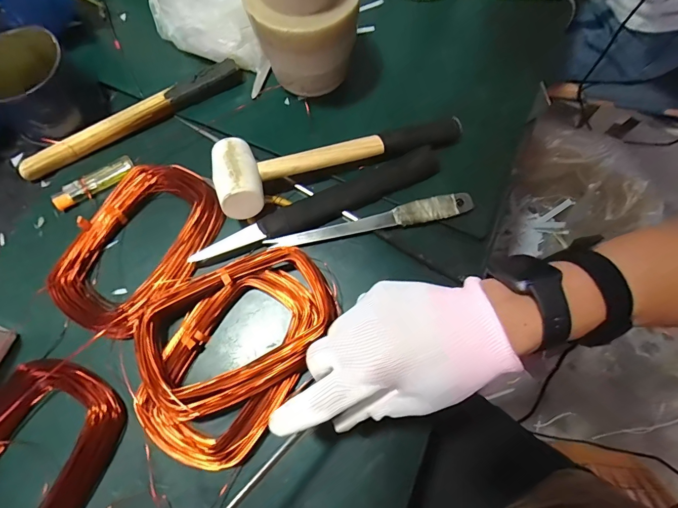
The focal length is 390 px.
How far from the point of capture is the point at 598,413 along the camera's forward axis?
116.8 cm

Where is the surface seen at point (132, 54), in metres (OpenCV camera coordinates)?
(-0.253, -0.245, 0.482)

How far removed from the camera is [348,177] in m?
0.417

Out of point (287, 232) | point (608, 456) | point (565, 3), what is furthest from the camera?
point (608, 456)

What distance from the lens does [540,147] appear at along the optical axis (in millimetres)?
829

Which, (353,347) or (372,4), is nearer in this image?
(353,347)

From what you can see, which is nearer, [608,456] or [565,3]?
[565,3]

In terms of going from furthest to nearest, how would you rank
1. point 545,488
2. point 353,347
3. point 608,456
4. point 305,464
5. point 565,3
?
point 608,456 > point 565,3 > point 545,488 > point 305,464 > point 353,347

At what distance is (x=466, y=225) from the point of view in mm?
398

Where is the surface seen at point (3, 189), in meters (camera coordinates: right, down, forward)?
(-0.371, -0.071, 0.436)

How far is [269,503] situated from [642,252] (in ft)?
1.244

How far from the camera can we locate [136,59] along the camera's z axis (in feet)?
1.571

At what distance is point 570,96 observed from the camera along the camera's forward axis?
0.906 metres

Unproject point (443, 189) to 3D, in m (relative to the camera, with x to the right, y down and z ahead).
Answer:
(0.109, -0.067, 0.412)

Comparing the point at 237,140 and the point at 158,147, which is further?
the point at 158,147

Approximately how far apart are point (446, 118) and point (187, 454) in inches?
16.00

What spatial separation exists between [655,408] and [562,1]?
3.780ft

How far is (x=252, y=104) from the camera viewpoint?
457mm

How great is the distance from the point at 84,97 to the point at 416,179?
0.398 m

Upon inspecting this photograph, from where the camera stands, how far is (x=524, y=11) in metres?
0.489

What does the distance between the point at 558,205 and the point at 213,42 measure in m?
0.837

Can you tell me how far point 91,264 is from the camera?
39.5cm

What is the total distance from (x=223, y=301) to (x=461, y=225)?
0.807ft
